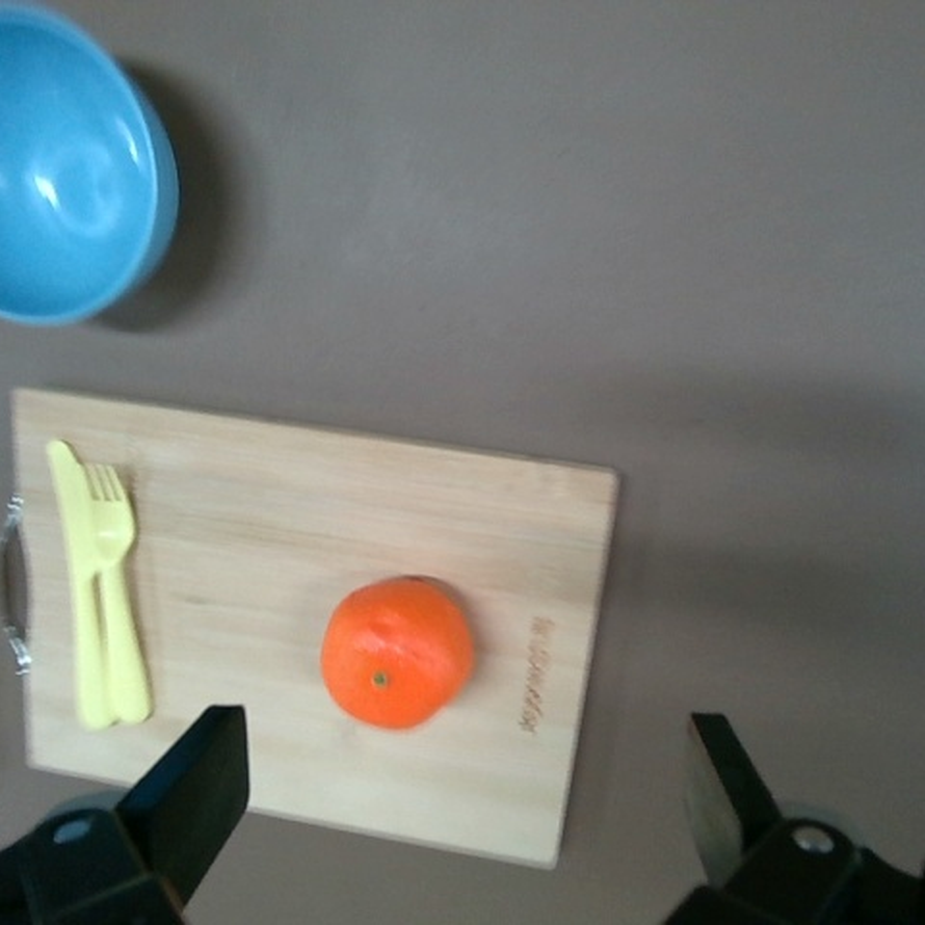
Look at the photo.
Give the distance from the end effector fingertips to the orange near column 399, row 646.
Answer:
It's 20.0 centimetres.
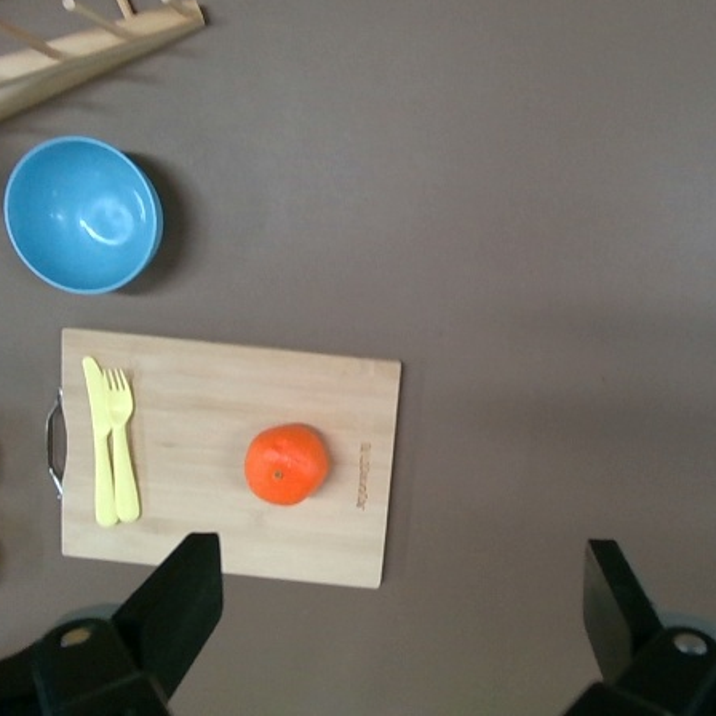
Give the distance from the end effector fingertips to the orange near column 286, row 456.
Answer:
It's 42.1 centimetres.
